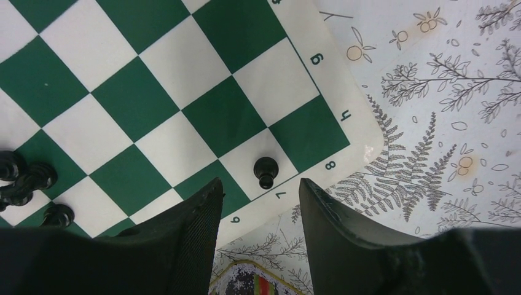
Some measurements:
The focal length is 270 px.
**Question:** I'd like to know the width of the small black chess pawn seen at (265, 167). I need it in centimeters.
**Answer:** About 1.5 cm.

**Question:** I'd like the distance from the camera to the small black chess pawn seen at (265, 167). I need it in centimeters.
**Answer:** About 16.3 cm.

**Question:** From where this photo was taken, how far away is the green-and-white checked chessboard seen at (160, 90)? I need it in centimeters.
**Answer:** About 15.2 cm.

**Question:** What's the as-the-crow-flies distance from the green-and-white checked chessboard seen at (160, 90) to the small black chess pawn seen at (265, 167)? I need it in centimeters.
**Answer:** About 7.6 cm.

